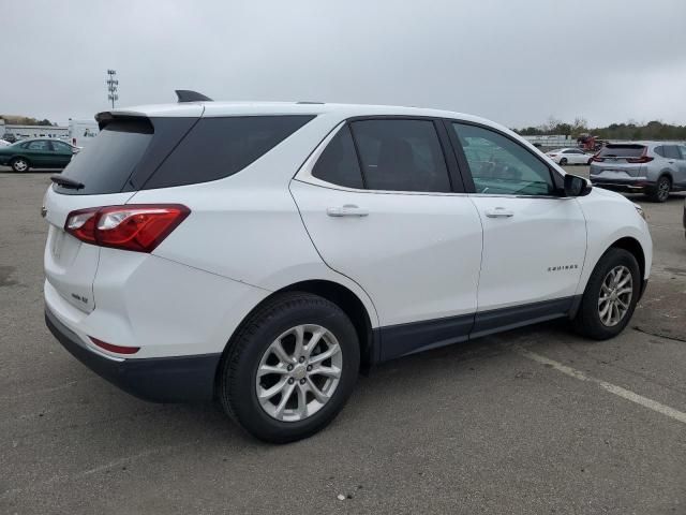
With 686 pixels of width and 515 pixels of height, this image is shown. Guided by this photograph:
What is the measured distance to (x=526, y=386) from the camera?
12.5ft

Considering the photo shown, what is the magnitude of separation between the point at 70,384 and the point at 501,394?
2723mm

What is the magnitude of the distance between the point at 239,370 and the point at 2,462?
125 centimetres

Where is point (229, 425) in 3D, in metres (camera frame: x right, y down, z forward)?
(-0.63, 0.94, 3.29)

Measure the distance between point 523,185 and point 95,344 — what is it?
113 inches

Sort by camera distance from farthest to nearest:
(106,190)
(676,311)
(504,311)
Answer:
(676,311) > (504,311) > (106,190)

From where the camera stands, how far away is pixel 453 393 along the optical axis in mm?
3709

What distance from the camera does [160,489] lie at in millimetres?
2684

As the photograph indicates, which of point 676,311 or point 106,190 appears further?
point 676,311

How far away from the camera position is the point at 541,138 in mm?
61750

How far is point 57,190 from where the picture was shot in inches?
124

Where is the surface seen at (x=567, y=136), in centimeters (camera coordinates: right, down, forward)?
(2431, -1305, 6375)

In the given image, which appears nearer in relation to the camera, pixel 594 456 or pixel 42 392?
pixel 594 456

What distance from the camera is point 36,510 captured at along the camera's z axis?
2518mm

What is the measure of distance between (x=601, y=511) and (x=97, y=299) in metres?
2.40

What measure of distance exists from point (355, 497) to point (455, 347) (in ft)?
6.91

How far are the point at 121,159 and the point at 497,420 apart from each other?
2.45 metres

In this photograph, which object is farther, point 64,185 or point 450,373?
point 450,373

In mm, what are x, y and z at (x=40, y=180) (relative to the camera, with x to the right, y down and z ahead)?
(-10347, -2619, 20125)

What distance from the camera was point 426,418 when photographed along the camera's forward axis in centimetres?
337

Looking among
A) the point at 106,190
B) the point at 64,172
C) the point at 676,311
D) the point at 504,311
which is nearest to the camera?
the point at 106,190

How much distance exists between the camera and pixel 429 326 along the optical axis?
3.49m

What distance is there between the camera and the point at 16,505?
8.33ft
